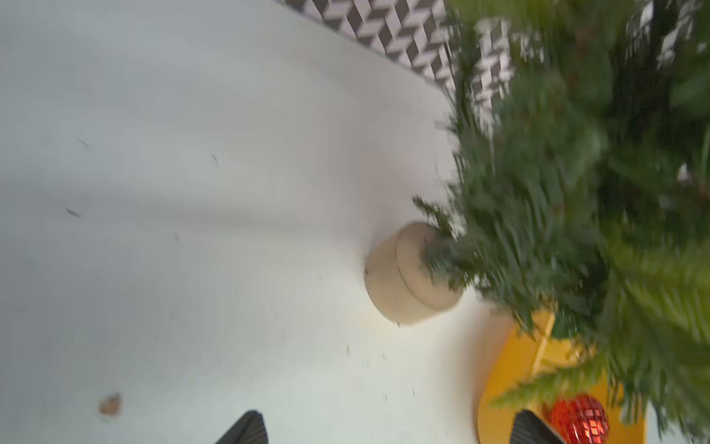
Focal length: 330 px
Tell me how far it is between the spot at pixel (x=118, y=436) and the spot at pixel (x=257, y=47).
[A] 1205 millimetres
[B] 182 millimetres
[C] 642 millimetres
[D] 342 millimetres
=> D
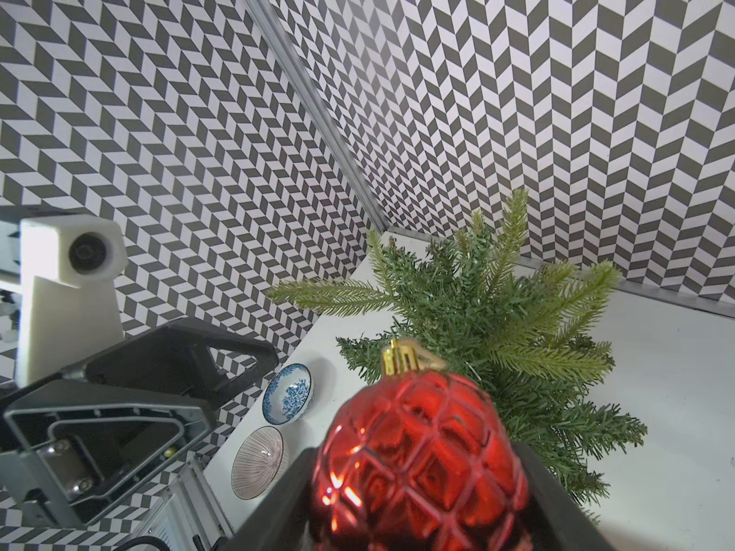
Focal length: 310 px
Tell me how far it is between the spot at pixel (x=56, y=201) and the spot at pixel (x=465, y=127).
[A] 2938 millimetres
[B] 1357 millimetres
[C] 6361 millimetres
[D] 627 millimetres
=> D
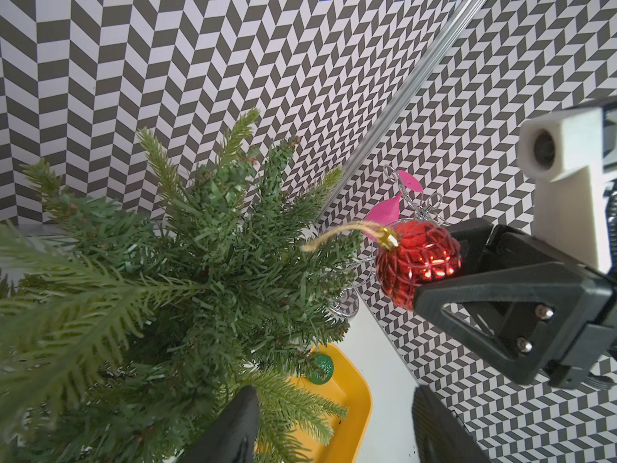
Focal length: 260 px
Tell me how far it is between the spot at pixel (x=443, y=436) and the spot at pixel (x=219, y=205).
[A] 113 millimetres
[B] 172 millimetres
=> A
